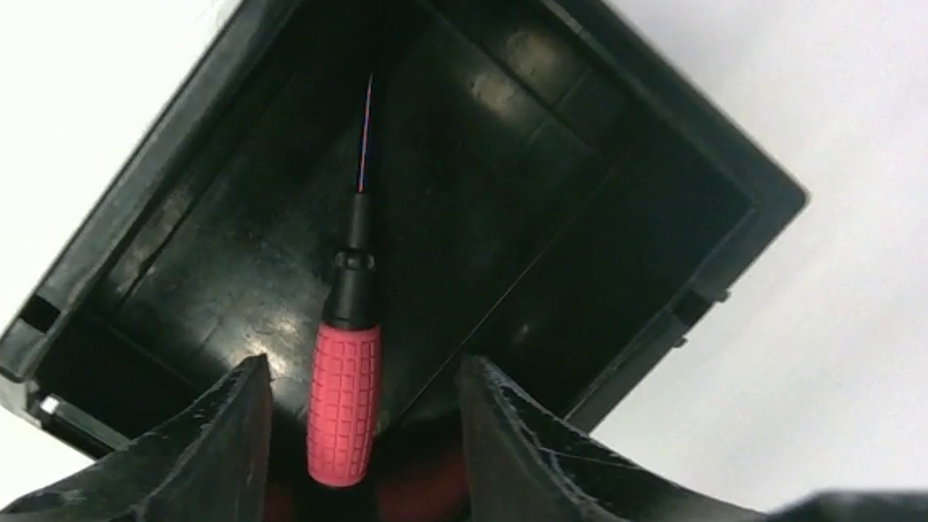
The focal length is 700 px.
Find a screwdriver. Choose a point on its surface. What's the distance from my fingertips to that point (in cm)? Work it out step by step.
Where the fingertips would meet: at (366, 371), depth ≈ 15.0 cm
Screwdriver: at (345, 371), depth ≈ 21.7 cm
Ahead = object depth - fingertip depth = 21.7 - 15.0 = 6.7 cm
Right of the fingertips ≈ -0.7 cm
Down from the fingertips ≈ 0.8 cm
Distance = √(ahead² + right² + down²) = √(6.7² + (-0.7)² + 0.8²) = 6.8 cm
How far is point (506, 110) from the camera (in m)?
0.21
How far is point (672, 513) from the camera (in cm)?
6.8
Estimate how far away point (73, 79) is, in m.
0.21
